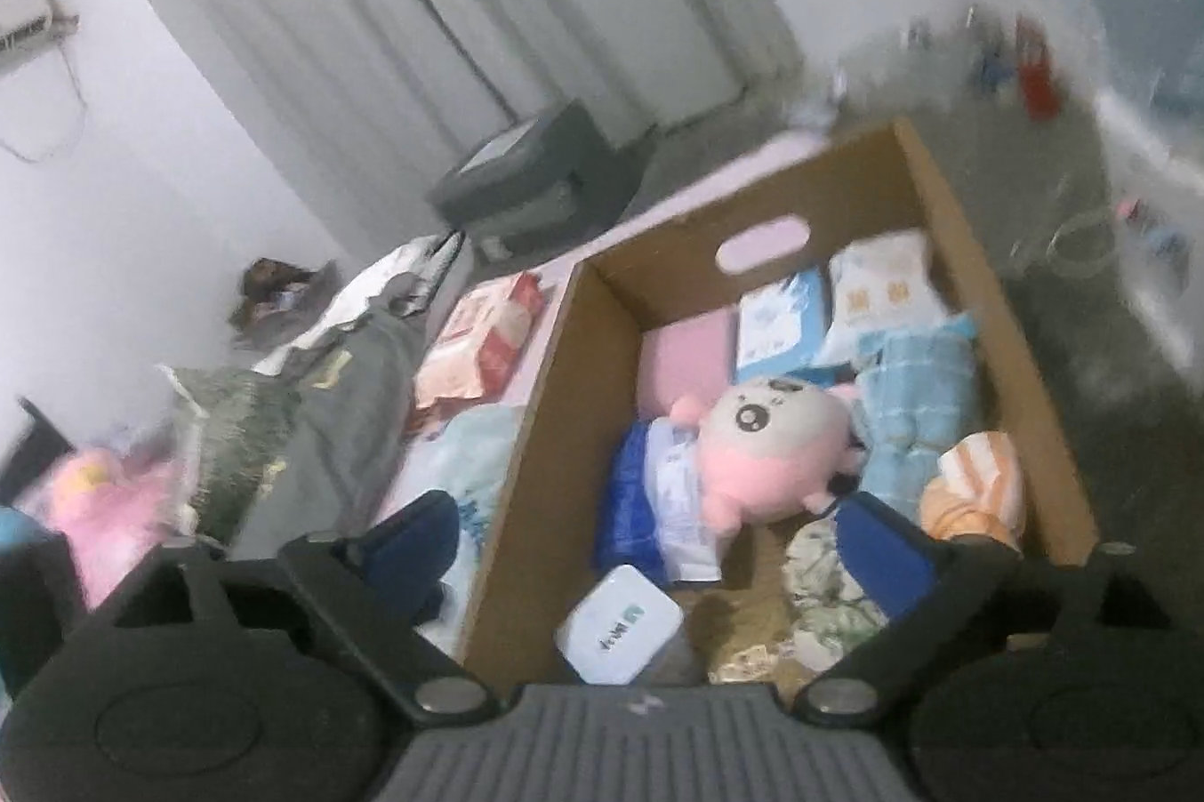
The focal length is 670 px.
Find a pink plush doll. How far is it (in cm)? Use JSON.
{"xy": [771, 451], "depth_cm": 34.6}
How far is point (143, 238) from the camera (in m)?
2.30
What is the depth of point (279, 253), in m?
2.76
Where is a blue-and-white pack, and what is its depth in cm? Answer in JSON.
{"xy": [645, 506], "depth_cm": 40.6}
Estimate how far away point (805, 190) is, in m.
0.48
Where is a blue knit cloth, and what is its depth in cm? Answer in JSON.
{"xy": [922, 389], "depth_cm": 34.2}
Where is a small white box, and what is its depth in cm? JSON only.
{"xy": [620, 627], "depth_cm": 32.4}
